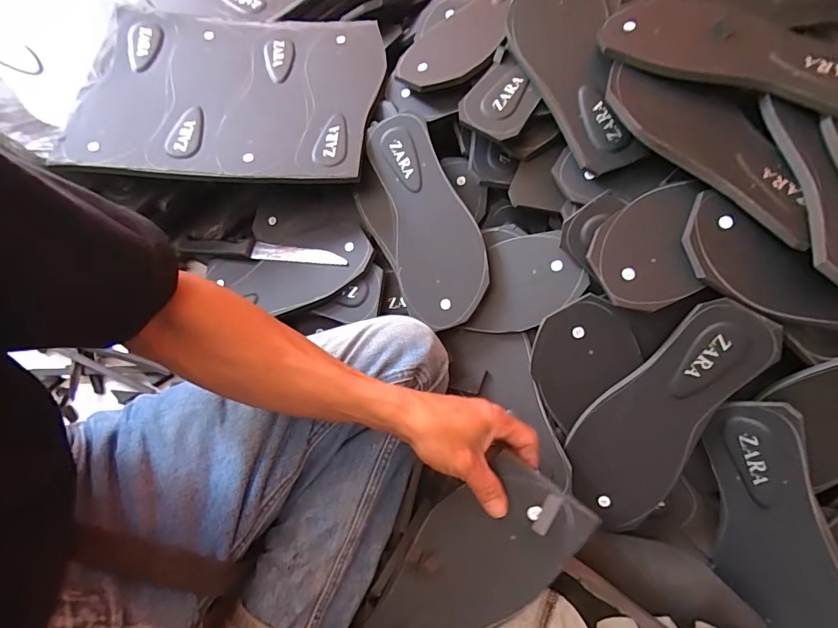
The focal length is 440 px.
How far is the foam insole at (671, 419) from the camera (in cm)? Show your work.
Endpoints: (745, 307), (585, 504)
Real size: about 24.3 cm
Size in the image = sqrt((745 - 585)^2 + (504 - 307)^2) = 254 px
Distance from the camera = focal length * real size / size in the image = 440 * 24.3 / 254 = 42.1 cm
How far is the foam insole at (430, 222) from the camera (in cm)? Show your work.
Endpoints: (372, 126), (466, 321)
Real size: about 24.4 cm
Size in the image = sqrt((466 - 372)^2 + (321 - 126)^2) = 216 px
Distance from the camera = focal length * real size / size in the image = 440 * 24.4 / 216 = 49.7 cm
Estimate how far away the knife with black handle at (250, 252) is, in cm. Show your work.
Endpoints: (174, 244), (344, 258)
Real size: about 21.9 cm
Size in the image = sqrt((344 - 174)^2 + (258 - 244)^2) = 171 px
Distance from the camera = focal length * real size / size in the image = 440 * 21.9 / 171 = 56.4 cm
